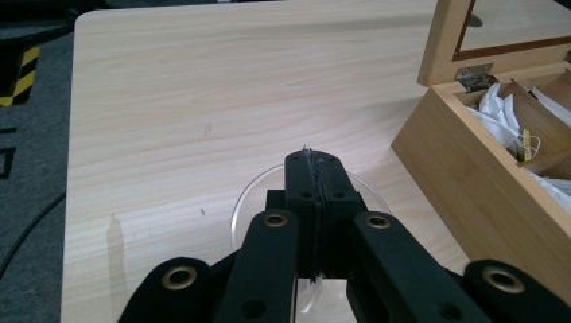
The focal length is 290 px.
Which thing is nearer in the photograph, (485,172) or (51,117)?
(485,172)

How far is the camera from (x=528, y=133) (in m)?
0.222

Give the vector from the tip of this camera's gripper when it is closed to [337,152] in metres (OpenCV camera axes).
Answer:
(0.038, -0.016, 0.156)

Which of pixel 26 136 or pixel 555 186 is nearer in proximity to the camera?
pixel 555 186

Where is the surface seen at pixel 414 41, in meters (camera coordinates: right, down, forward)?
(0.179, -0.168, 0.405)

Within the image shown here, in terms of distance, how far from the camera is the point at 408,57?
37.9 centimetres

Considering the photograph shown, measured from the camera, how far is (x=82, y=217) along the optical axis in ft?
0.680

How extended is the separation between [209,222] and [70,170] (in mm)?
120

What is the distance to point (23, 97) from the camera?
1.065 m

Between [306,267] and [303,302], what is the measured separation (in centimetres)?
12.0

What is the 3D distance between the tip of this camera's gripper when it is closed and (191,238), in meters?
0.129

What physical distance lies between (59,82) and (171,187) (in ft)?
4.062

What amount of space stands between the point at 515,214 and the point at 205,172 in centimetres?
22.0

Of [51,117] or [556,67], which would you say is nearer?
[556,67]

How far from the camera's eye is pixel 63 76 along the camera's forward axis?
1150mm

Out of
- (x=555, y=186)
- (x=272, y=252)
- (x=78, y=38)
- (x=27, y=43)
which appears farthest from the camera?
(x=27, y=43)

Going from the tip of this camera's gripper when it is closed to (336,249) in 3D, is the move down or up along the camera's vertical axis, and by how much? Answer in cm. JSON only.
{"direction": "down", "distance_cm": 1.8}

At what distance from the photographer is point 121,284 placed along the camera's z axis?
0.184m

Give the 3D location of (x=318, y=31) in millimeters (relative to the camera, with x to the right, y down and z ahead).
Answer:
(44, -174, 388)

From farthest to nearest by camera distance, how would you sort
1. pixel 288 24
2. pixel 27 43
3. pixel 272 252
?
pixel 27 43, pixel 288 24, pixel 272 252

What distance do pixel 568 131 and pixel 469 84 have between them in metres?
0.075

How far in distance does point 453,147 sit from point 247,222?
6.43 inches

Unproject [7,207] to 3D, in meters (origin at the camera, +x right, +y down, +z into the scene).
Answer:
(-0.796, 0.132, 0.831)

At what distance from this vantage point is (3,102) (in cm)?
103.8

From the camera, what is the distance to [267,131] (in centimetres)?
27.4

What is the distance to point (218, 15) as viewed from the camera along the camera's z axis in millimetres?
381

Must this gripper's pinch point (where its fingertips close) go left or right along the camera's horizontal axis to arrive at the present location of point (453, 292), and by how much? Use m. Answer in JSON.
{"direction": "right", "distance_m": 0.019}
